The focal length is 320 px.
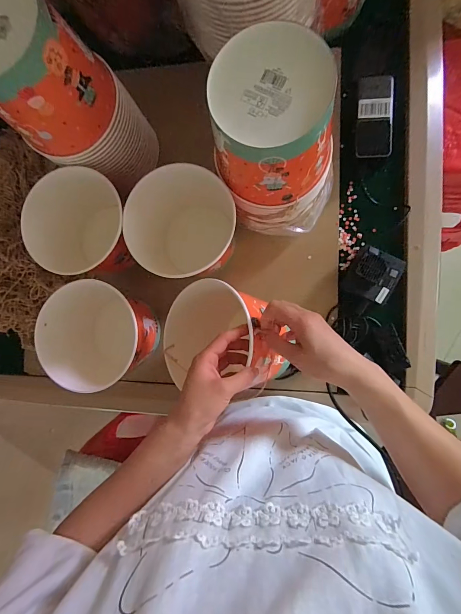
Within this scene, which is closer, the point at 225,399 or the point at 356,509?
the point at 356,509

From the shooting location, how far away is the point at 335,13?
503 mm

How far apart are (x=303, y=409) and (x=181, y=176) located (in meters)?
0.403

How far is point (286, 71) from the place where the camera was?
33.0 centimetres

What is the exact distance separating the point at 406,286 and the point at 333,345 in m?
0.264

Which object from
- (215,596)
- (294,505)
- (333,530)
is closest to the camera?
(215,596)

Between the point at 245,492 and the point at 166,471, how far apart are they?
0.311ft

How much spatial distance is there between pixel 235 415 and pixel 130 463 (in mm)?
180

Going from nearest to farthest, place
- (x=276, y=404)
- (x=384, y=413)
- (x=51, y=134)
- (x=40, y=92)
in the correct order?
(x=384, y=413)
(x=40, y=92)
(x=51, y=134)
(x=276, y=404)

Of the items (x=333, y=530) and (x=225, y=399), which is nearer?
(x=333, y=530)

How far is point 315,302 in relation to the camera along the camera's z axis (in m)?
0.552

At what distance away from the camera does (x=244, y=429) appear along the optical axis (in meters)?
0.399

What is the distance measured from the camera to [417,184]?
532 mm

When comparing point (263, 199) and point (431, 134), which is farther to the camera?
point (431, 134)

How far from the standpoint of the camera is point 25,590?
0.255 m

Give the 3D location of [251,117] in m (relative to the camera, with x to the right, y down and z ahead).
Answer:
(0.022, -0.199, 0.335)

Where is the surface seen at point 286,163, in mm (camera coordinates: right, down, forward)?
(62, -158, 353)

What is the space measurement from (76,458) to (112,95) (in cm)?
87.9

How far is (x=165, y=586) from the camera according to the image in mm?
208

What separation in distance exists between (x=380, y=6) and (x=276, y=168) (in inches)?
18.20

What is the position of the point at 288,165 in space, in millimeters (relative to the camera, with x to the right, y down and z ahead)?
(64, -158, 356)

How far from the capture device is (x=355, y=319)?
0.527 metres

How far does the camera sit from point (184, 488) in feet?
0.965
